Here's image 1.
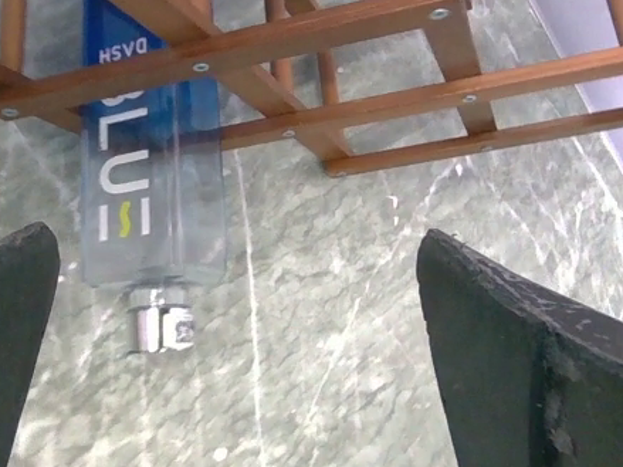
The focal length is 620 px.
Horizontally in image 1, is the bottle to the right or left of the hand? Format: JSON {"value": "left"}
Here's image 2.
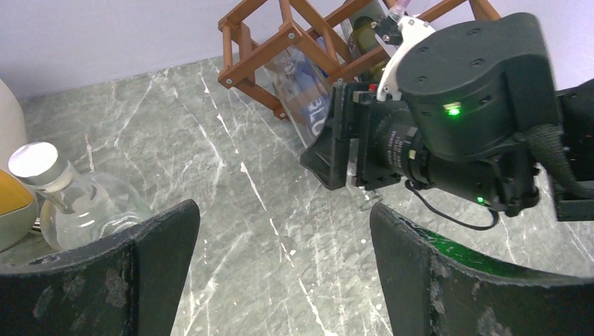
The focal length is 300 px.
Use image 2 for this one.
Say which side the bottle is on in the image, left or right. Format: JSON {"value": "left"}
